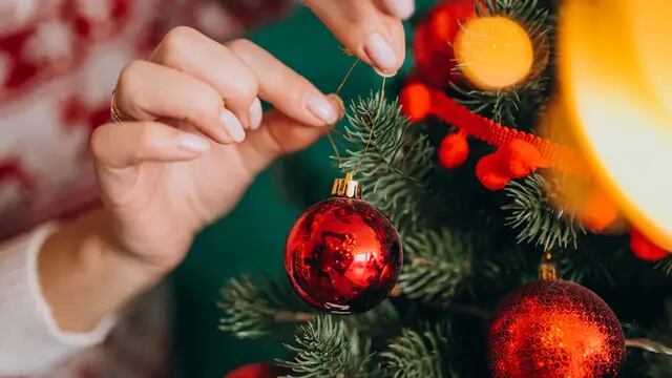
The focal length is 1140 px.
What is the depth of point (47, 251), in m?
0.780
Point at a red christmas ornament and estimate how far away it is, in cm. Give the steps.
Pixel: (343, 252)
Endpoints: (341, 313), (349, 173)
Size in pixels = sqrt((349 - 341)^2 + (313 - 173)^2) = 140 px
Actual size ≈ 6.7 cm
Depth = focal length * actual size / size in pixels = 1140 * 6.7 / 140 = 54.6 cm
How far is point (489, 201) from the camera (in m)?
0.619
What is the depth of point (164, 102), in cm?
59.9
